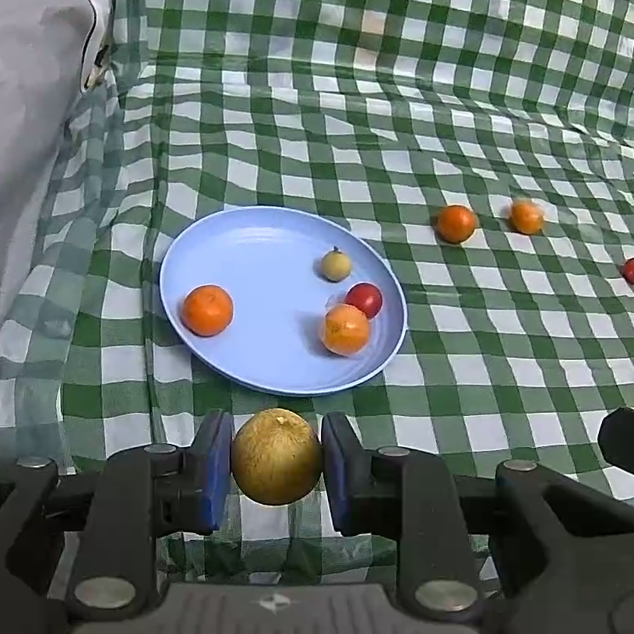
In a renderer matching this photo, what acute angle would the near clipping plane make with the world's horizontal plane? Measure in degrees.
41
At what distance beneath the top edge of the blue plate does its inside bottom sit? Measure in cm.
2
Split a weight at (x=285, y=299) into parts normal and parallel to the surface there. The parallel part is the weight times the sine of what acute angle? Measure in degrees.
0
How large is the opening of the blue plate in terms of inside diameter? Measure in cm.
18
